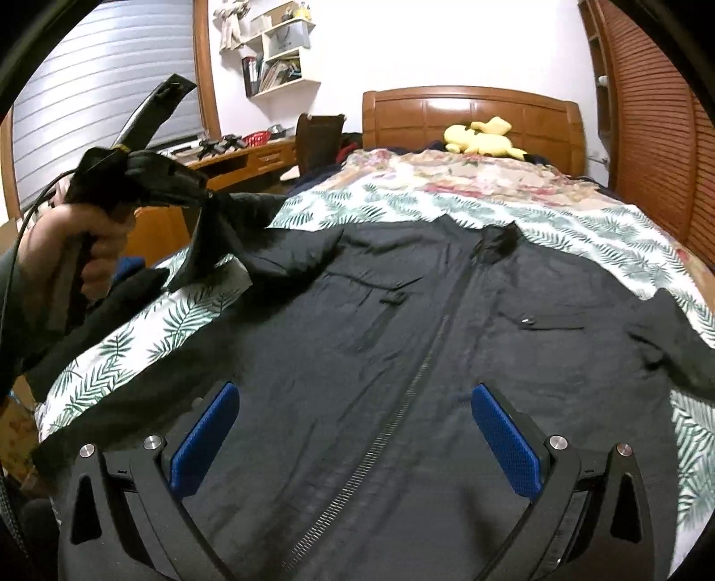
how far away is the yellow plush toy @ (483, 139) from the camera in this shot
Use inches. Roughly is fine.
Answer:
That's 46in.
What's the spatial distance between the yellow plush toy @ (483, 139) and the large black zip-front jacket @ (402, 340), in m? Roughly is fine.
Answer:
It's about 1.39m.
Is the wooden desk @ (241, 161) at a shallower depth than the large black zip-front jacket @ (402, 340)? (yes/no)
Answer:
no
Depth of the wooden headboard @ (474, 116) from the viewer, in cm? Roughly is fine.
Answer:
122cm, roughly.
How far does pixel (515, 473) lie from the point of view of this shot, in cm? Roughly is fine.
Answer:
Estimated at 7cm.
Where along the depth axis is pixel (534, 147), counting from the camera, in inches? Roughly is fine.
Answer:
That's 45in.
